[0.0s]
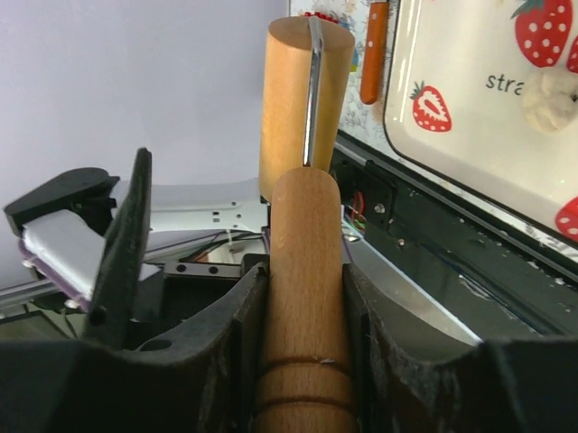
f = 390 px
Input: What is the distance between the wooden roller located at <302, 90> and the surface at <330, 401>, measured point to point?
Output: 0.129 m or so.
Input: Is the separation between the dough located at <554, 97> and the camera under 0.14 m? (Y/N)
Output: N
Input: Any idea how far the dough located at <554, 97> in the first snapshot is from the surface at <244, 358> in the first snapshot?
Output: Estimated: 0.303 m.
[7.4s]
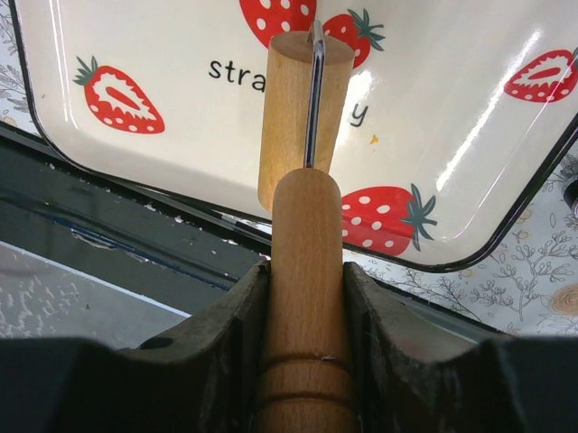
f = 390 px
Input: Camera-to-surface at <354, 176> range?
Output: Its depth is about 0.288 m.
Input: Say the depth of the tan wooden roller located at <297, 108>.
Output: Depth: 0.181 m.
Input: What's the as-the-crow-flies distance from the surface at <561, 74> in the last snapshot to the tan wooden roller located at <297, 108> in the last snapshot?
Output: Around 0.166 m, point to point.
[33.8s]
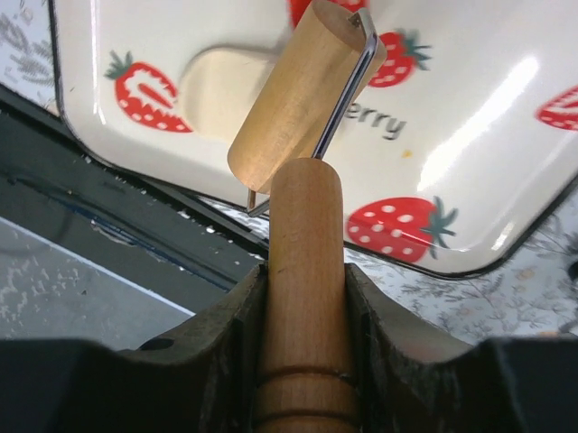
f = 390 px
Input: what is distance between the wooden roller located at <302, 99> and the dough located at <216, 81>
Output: About 0.116 m.
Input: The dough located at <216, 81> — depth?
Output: About 0.266 m.
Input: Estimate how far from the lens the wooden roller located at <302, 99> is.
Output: The depth is 0.171 m.
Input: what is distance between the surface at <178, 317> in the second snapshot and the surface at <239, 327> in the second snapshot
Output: Best guess: 0.363 m.
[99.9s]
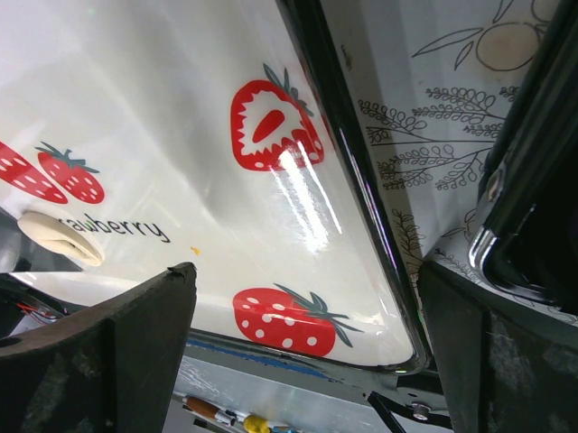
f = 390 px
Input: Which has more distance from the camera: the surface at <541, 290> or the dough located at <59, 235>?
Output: The dough located at <59, 235> lies farther out.
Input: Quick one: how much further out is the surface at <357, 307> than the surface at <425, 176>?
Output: Around 0.078 m deeper.
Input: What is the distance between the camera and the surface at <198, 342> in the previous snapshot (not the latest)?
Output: Approximately 0.075 m.
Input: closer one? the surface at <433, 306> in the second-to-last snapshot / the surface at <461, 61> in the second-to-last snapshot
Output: The surface at <461, 61> in the second-to-last snapshot is closer to the camera.
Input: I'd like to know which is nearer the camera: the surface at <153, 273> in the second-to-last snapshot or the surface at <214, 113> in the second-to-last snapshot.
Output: The surface at <214, 113> in the second-to-last snapshot is nearer the lens.
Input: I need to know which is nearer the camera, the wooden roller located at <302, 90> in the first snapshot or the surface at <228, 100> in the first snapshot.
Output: Going with the wooden roller located at <302, 90> in the first snapshot.
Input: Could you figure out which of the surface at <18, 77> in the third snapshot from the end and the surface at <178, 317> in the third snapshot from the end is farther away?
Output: The surface at <178, 317> in the third snapshot from the end.
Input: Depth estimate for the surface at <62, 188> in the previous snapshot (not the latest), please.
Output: About 0.354 m.
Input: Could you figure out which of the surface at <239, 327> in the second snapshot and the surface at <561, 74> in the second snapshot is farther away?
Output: The surface at <561, 74> in the second snapshot lies farther out.
